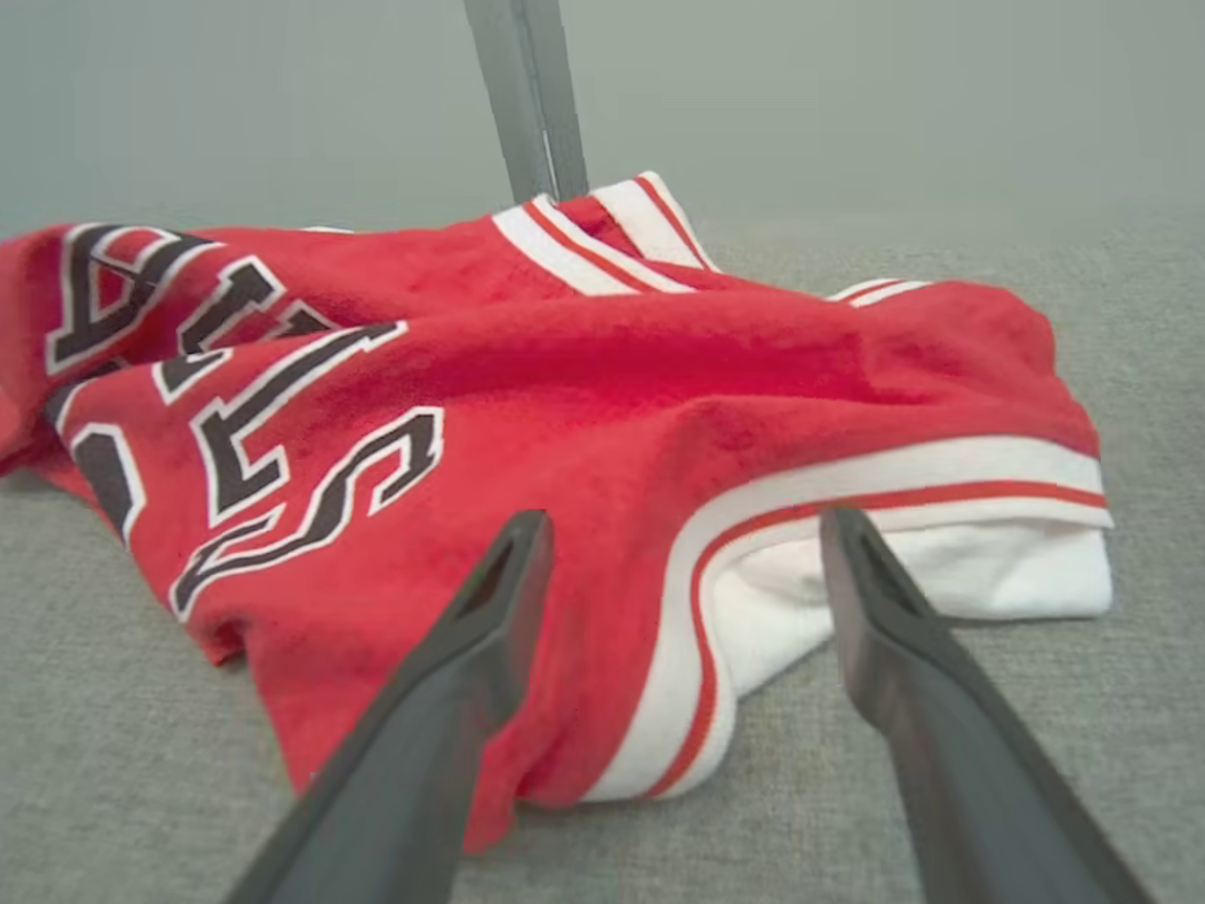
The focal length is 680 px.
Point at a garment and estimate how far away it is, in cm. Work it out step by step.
Pixel: (305, 395)
Endpoints: (129, 550), (1097, 464)
Apparent span = √((1097 - 129)² + (550 - 464)²) = 972 px
Actual span ≈ 22.7 cm
Distance from the camera = focal length × actual span / apparent span = 680 × 22.7 / 972 = 15.9 cm
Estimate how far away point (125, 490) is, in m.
0.165
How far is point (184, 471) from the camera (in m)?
0.164
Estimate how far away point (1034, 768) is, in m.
0.065
